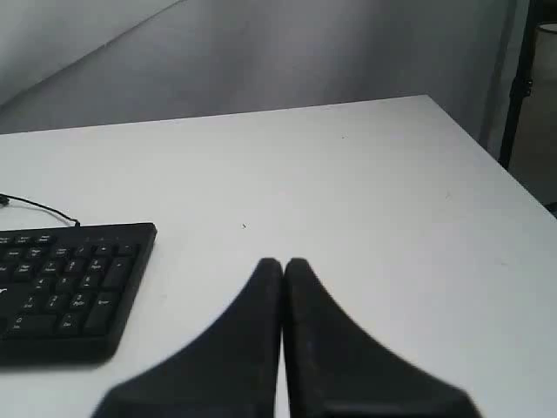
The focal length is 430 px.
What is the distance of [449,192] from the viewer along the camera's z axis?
462 mm

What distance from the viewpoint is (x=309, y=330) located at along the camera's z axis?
7.7cm

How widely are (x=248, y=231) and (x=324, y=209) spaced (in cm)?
8.3

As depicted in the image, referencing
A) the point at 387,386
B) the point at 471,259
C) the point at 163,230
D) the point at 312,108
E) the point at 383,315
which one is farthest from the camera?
the point at 312,108

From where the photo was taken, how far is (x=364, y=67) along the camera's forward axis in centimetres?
87.1

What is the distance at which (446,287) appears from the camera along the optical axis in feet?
1.140

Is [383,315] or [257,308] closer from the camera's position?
[257,308]

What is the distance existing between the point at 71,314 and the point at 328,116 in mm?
452

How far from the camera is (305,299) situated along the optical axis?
91 mm

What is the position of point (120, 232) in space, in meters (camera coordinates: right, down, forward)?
(-0.146, 0.038, 0.400)

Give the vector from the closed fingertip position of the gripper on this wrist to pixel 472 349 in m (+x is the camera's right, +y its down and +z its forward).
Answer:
(0.132, 0.075, 0.178)

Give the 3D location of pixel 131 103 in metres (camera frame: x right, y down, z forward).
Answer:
(-0.294, -0.178, 0.868)

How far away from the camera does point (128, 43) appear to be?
803 mm

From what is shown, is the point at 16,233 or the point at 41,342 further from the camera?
the point at 16,233

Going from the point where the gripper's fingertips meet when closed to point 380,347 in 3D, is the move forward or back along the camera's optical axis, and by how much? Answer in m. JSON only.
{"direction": "back", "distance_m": 0.047}

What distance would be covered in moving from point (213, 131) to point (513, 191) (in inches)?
15.51

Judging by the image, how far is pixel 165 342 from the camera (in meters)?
0.317

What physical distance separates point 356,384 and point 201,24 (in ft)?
2.711

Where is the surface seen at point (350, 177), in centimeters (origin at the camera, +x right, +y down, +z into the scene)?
(8.4, -1.7, 49.8)

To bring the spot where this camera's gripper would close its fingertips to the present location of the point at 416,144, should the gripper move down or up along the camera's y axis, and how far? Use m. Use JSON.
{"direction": "up", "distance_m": 0.095}

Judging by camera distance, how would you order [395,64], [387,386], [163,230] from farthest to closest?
[395,64], [163,230], [387,386]

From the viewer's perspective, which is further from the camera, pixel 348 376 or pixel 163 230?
pixel 163 230

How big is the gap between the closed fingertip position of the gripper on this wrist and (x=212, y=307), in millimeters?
237

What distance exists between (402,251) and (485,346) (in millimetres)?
106

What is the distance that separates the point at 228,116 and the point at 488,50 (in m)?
0.573

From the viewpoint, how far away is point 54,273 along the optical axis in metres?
0.358

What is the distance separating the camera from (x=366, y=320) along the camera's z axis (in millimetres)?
324
